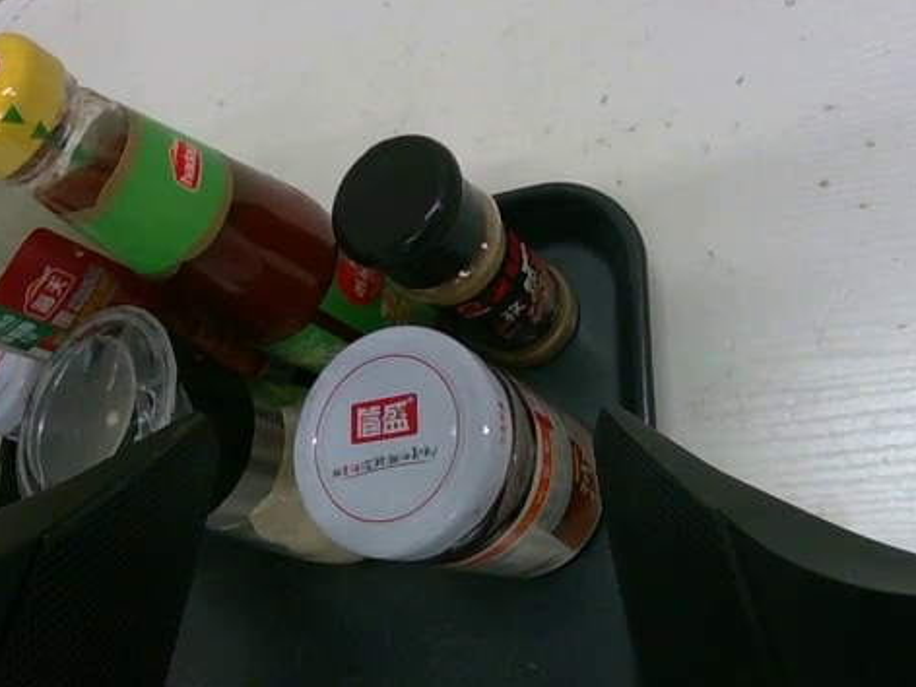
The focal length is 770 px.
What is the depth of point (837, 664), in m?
0.061
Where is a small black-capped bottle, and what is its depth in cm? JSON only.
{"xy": [414, 222], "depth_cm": 20.6}
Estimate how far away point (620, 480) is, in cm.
12.8
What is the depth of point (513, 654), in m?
0.261
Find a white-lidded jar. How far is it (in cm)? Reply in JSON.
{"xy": [431, 460], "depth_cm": 19.0}
